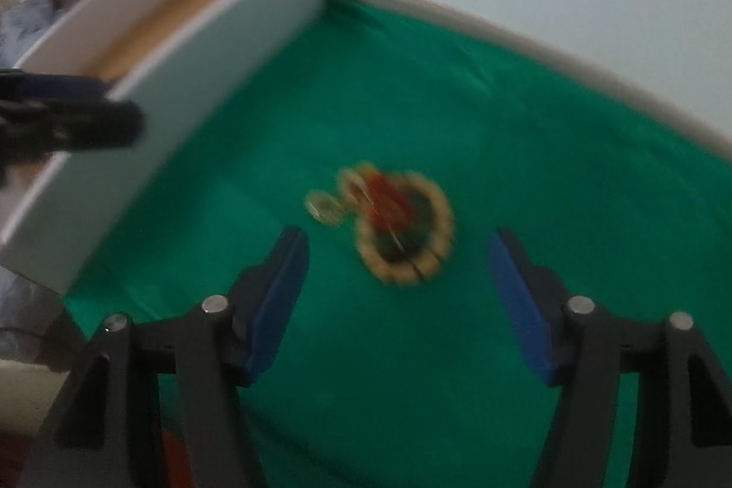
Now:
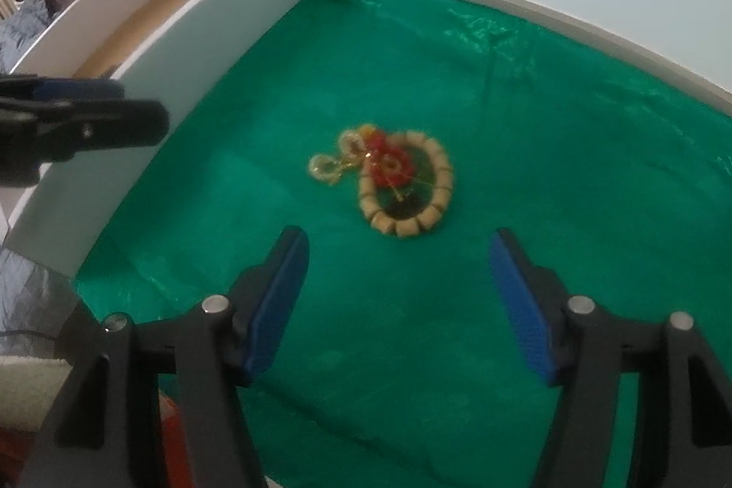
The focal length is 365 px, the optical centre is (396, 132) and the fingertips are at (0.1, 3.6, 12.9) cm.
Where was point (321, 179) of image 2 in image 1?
[318, 218]
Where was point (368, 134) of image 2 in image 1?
[368, 173]
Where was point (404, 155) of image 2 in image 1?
[404, 198]
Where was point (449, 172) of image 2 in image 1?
[450, 220]
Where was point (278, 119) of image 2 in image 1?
[277, 151]
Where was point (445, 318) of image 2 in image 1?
[439, 368]
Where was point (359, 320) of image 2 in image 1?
[353, 365]
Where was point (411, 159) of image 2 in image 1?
[411, 202]
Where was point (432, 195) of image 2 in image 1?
[432, 242]
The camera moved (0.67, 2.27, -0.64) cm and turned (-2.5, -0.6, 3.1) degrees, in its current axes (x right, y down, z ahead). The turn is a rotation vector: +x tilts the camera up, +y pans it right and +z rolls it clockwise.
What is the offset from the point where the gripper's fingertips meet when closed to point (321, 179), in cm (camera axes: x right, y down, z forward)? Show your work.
Match in image 1: (318, 218)
Lens distortion: too large to triangulate
Estimated depth ≈ 29.9 cm
Right of the camera ≈ -6.3 cm
Down from the camera ≈ 3.9 cm
Offset = (right, down, depth) − fingertips = (-6.3, 3.9, 29.9) − (0.1, 3.6, 12.9) = (-6.4, 0.3, 17.0) cm
Between the fingers? no
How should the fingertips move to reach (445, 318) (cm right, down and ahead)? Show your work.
Match in image 1: (439, 368)
Lens distortion: too large to triangulate
Estimated depth ≈ 23.3 cm
Right of the camera ≈ 3.4 cm
Down from the camera ≈ 13.2 cm
Offset = (right, down, depth) − fingertips = (3.4, 13.2, 23.3) − (0.1, 3.6, 12.9) = (3.3, 9.6, 10.4) cm
Between the fingers? no
